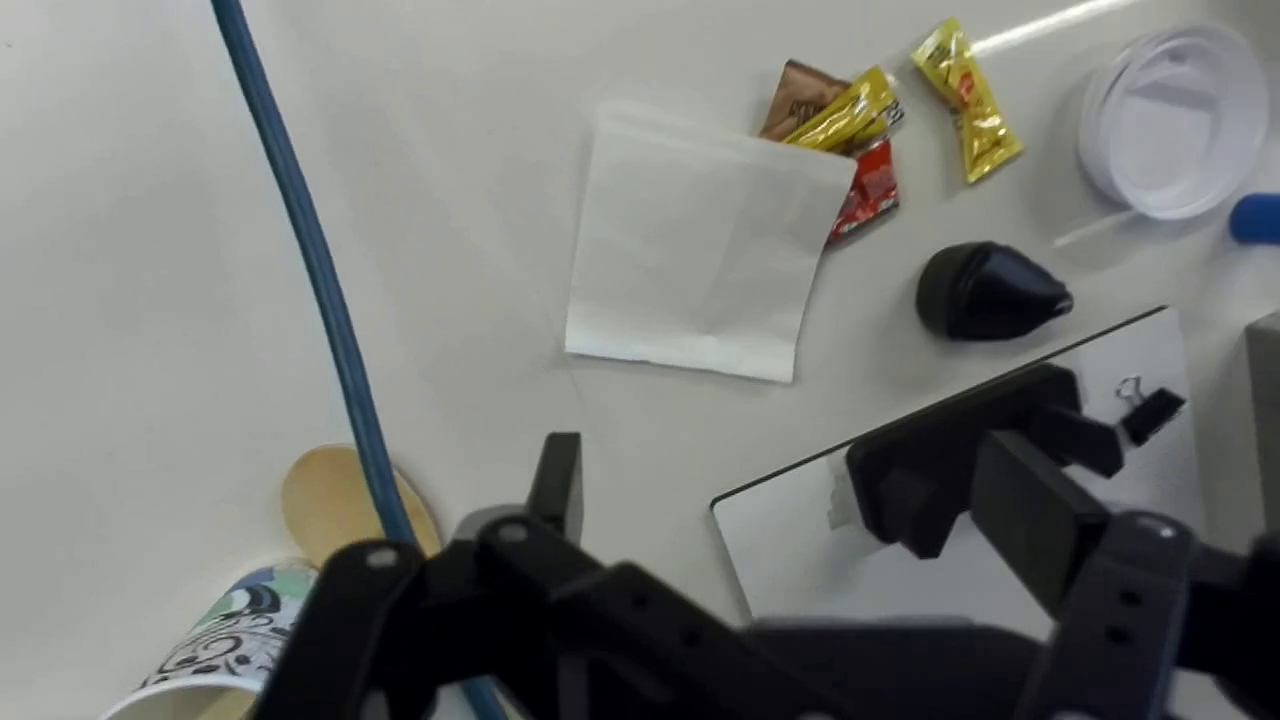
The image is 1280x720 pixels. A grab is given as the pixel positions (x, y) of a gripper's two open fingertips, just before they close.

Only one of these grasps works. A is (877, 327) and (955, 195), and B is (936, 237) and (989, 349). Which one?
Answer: B

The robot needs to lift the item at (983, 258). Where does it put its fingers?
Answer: [[952, 358], [992, 222]]

